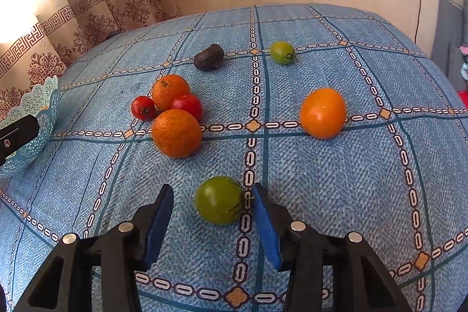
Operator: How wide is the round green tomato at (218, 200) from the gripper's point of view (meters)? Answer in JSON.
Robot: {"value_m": 0.028}
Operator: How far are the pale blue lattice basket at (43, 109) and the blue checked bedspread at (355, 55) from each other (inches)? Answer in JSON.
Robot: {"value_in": 15.5}
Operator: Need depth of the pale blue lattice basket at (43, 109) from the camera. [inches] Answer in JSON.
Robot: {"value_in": 7.3}
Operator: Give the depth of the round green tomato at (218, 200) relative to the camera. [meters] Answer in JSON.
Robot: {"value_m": 0.105}
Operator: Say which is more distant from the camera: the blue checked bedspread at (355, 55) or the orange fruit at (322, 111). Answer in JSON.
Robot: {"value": "blue checked bedspread"}
